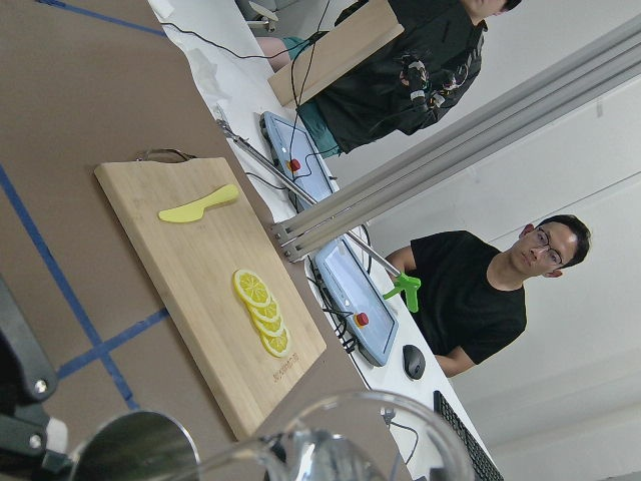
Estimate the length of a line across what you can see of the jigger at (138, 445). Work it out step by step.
Actual size ≈ 5.1 cm
Opposite edges: (85, 445), (194, 445)
Size in the image = 194 - 85 = 109 px
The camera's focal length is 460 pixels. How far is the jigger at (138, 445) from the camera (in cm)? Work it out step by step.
Distance = focal length * actual size / size in the image = 460 * 5.1 / 109 = 21.5 cm
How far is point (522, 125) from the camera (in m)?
0.598
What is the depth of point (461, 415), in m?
1.403
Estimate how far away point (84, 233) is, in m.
0.452
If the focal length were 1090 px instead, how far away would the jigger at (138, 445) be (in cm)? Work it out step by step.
Distance = focal length * actual size / size in the image = 1090 * 5.1 / 109 = 51.0 cm
